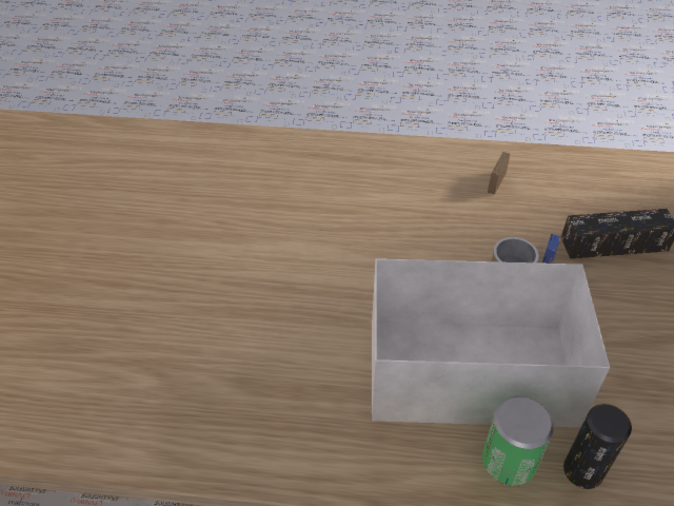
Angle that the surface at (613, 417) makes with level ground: 0°
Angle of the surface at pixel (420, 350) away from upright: 90°
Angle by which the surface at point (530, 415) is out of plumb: 90°
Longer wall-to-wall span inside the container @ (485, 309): 293 millimetres
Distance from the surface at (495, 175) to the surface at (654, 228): 284 millimetres
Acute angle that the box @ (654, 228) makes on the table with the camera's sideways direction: 6°
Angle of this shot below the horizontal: 47°
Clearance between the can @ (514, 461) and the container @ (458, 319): 18 millimetres
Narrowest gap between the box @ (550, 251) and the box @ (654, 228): 28 millimetres
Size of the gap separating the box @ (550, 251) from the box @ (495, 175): 168 millimetres
